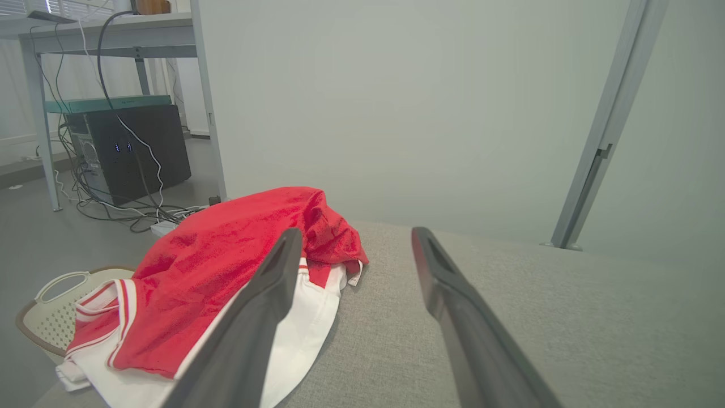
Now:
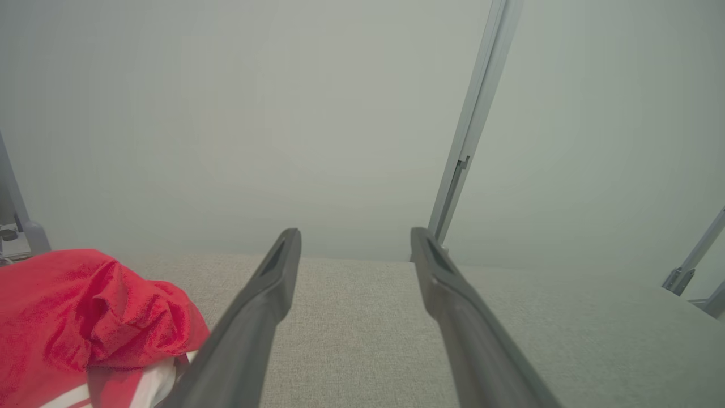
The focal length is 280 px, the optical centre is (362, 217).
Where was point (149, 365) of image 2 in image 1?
[335, 263]
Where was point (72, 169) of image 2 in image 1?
[259, 161]
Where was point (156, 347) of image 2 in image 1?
[343, 250]
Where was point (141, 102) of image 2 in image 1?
[309, 110]
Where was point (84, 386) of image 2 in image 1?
[305, 259]
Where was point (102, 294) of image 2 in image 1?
[318, 206]
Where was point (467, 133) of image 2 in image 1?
[608, 120]
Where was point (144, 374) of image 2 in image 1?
[332, 268]
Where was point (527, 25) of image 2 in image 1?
[679, 1]
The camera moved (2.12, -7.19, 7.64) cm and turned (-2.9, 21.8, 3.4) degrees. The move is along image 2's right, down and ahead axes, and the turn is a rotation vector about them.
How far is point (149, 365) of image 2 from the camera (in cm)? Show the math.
In image 1: (335, 263)
Lens distortion: small
Without the rotation = (335, 263) rotated by (2.9, -21.8, -3.4) degrees = (221, 258)
Disparity in y = 258 - 365 = -107 px
Pixels from centre = 258 - 217 = 41 px
Depth = (focal length · move down - pixels from centre · move ahead) / disparity = (280 · (-7.19) - 41 · 7.64) / (-107) = (-2013.2 - 313.24) / (-107) = -2326.44 / (-107) = 21.7 cm
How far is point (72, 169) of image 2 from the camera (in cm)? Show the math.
In image 1: (259, 161)
Lens distortion: too large to triangulate
Estimated depth ≈ 56.1 cm
